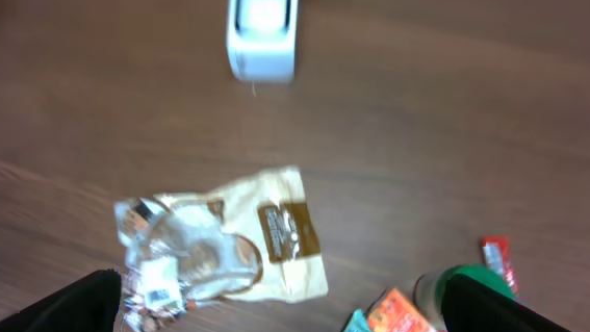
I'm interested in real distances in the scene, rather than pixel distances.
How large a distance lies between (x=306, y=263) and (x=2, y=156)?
446mm

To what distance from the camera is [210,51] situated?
0.51 m

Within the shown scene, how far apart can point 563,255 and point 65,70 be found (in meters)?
0.72

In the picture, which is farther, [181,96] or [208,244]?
[181,96]

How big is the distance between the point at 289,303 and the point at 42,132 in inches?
16.47

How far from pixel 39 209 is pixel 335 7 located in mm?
513

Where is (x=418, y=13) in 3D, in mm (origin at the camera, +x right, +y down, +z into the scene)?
(189, -234, 521)

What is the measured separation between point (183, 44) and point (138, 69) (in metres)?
0.08

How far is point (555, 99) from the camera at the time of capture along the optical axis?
46.6cm

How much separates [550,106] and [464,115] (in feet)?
0.38

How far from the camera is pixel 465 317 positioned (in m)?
0.09

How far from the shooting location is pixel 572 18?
1.671 ft

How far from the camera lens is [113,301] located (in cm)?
9.2

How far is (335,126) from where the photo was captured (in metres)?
0.46

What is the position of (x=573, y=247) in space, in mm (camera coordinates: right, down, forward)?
(324, 94, 401)

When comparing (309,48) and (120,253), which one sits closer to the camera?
(120,253)

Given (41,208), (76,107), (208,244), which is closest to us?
(208,244)

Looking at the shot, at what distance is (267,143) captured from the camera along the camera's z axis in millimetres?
454

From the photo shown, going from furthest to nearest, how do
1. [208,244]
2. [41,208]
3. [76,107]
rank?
1. [76,107]
2. [41,208]
3. [208,244]

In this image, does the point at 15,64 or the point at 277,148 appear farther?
the point at 15,64

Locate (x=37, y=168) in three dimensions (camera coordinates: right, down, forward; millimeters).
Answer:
(-354, 3, 448)

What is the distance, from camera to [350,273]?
395 mm

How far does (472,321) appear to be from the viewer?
0.08 metres
